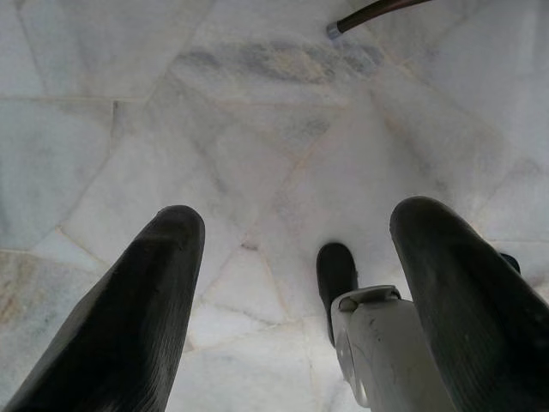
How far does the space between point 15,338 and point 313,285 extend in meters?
0.615

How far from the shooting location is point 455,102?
25.04 inches

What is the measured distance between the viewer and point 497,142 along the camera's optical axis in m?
0.631

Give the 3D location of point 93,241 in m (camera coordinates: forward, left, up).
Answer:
(0.691, 0.368, -0.070)

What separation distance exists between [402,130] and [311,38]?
24.3 centimetres

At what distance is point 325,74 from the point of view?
65.3 centimetres

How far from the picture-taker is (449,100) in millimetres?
637

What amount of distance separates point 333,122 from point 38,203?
61.1 cm

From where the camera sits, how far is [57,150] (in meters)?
0.701

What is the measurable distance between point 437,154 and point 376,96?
0.155m

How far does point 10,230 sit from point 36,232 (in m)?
0.057

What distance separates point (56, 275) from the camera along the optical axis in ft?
2.292

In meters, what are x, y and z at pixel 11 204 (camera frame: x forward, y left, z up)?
(0.708, 0.545, 0.004)

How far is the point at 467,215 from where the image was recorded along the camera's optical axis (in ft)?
2.082

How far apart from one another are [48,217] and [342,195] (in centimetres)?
58.8

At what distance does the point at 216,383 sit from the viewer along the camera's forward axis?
2.185 ft

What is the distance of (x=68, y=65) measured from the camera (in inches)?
27.72

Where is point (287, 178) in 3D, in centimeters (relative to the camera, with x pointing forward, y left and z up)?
(65.5, -1.9, 5.3)
